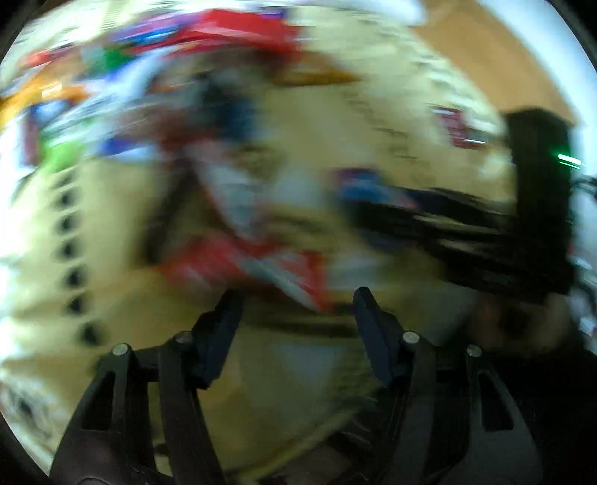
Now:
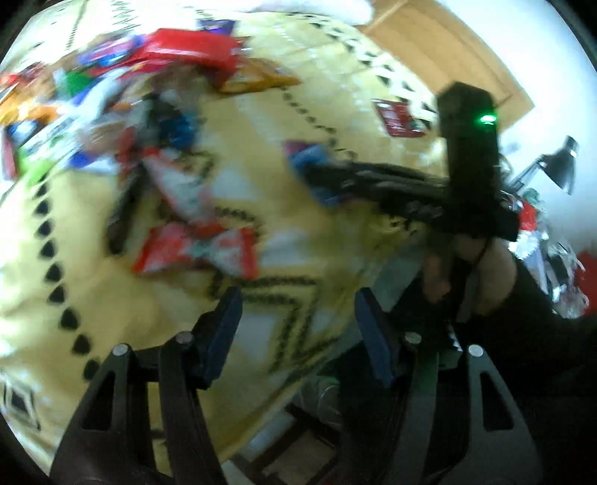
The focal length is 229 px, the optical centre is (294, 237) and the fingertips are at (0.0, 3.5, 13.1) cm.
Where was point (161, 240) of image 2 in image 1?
[204, 250]
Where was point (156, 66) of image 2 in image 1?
[204, 47]
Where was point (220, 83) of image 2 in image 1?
[276, 72]
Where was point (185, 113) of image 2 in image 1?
[237, 102]
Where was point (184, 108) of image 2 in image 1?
[237, 95]
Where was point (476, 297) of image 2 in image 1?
[525, 343]
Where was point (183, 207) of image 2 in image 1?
[233, 213]
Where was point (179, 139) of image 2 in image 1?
[230, 131]
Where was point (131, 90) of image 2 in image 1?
[177, 69]
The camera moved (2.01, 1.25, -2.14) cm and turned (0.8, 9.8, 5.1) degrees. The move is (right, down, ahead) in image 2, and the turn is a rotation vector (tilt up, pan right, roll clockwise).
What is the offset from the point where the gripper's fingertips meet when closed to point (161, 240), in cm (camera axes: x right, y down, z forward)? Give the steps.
Match in image 1: (204, 250)
Lens distortion: noticeable, but triangulation still works here
With the camera's turn undone = (204, 250) rotated by (-0.8, -9.8, -5.1) degrees = (157, 265)
Shift in y = 265 - 240 = 25 px
Pixels from centre = 265 - 237 = 28 px
Depth = (focal length * move down - pixels from centre * move ahead) / shift = (229 * 1.25 - 28 * (-2.14)) / 25 = (286.25 - (-59.92)) / 25 = 346.17 / 25 = 13.8 cm
Right of the camera: about -9.2 cm
Down from the camera: about 0.2 cm
Offset = (right, down, depth) - fingertips = (-9.2, 0.2, 13.8) - (0.0, 3.5, 13.1) = (-9.2, -3.3, 0.7) cm
Between the fingers? no
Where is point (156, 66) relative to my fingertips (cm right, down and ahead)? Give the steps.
Match in image 1: (204, 47)
Lens distortion: too large to triangulate
Depth: about 14.6 cm
Right of the camera: about -13.6 cm
Down from the camera: about -16.7 cm
Offset = (right, down, depth) - fingertips = (-13.6, -16.7, 14.6) - (0.0, 3.5, 13.1) = (-13.6, -20.2, 1.5) cm
Between the fingers? no
